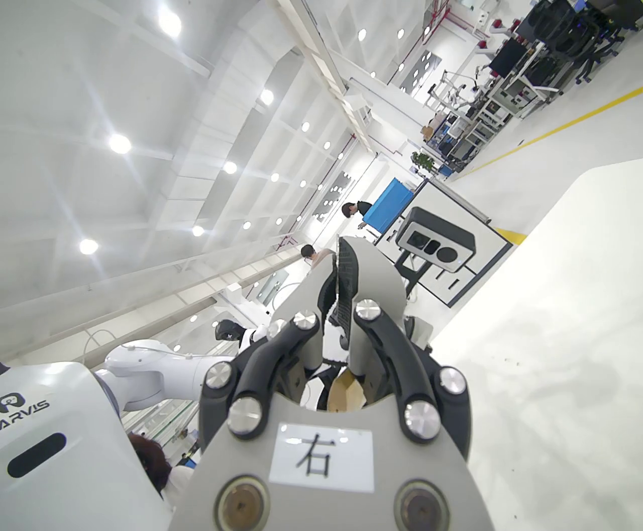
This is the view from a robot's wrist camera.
> Estimate how far from the lens the spot at column 205, row 182 is.
about 3.40 m
> What distance separates the spot at column 510, row 227 from the spot at column 540, row 304?
about 2.37 m
> Is the spot at column 491, row 192 less than 2 m from the camera?
no
> i need the depth for the spot at column 487, row 118
about 4.78 m
> At what distance from the camera does the spot at column 294, row 186 appear?
about 5.40 m
> In this picture, how far from the camera is the spot at column 540, row 304?
about 0.34 m
> Checking: how far is the spot at column 510, row 227 from my camera right now?
about 2.22 m
> Report the point-to-point distance between the spot at column 487, row 118 and the spot at column 205, row 182.
about 5.52 m
